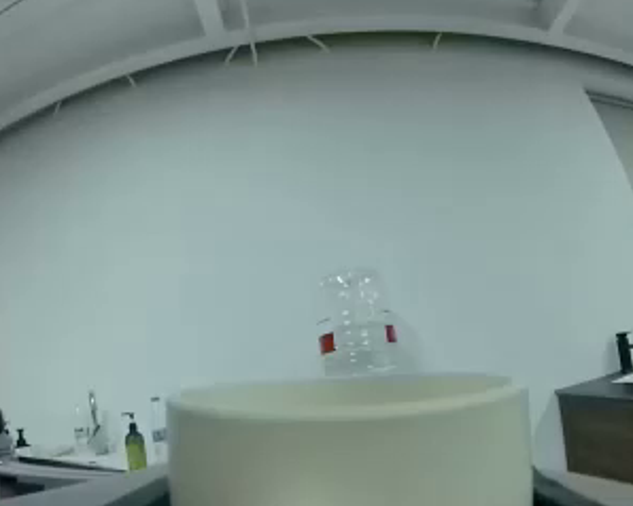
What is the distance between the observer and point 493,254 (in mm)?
1229

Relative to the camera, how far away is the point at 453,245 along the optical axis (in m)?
1.255

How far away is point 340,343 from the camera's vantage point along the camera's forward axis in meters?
0.904

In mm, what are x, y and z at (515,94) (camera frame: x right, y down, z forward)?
(1061, -915, 1530)

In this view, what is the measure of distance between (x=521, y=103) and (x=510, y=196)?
2.111 feet

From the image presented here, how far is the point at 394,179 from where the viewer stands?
4.522 ft

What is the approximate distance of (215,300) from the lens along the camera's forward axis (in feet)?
4.131

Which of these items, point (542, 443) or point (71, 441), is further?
point (71, 441)

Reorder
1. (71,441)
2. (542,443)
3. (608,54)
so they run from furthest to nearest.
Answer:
1. (608,54)
2. (71,441)
3. (542,443)

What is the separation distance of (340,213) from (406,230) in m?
0.281

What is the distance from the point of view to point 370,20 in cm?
153.3

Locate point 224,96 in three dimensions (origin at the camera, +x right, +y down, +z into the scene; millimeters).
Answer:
(-488, -824, 1636)

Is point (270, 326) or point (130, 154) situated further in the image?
point (130, 154)

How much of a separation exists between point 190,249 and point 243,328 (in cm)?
41.9

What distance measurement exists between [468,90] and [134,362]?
2057 millimetres

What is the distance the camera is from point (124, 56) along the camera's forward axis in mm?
1605

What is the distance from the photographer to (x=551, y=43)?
1528mm

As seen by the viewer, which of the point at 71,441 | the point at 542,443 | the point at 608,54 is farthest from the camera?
the point at 608,54

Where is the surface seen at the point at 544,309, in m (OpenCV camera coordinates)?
(0.950, 0.210, 1.129)

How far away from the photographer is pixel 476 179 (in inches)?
53.25

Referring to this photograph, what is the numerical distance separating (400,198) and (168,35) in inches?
59.38

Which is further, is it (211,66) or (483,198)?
(211,66)

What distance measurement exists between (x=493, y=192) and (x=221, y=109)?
4.519ft
